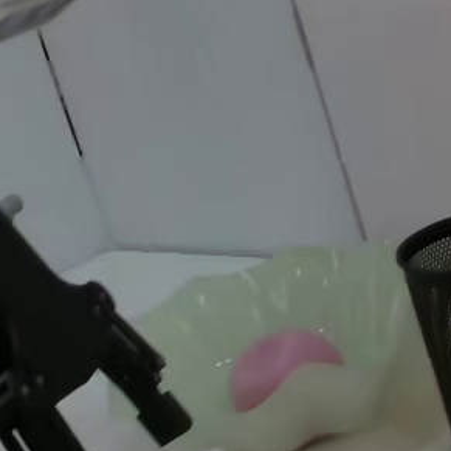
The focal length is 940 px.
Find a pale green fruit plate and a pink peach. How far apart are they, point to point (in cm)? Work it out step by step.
Pale green fruit plate: at (349, 299), depth ≈ 62.3 cm
Pink peach: at (287, 364), depth ≈ 51.5 cm
Difference across the image ≈ 5.8 cm
Depth difference = 62.3 − 51.5 = 10.8 cm
Total distance = √(difference across the image² + depth difference²) = √(5.8² + 10.8²) = 12.3 cm
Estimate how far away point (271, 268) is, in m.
0.664
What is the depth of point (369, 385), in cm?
48.8
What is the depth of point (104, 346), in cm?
41.2
